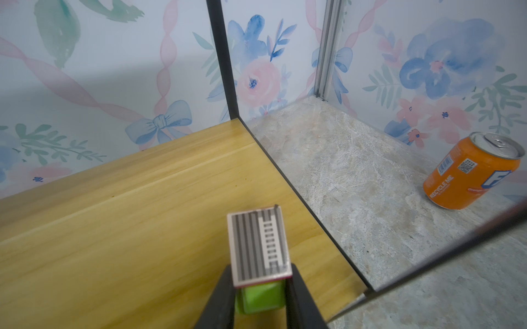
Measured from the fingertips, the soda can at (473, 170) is 35.0 cm away.
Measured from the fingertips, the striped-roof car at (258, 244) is 2.7 cm away.
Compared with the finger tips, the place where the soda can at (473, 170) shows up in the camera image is higher.
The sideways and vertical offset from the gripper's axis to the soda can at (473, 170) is 30.7 cm to the right and 3.2 cm down.
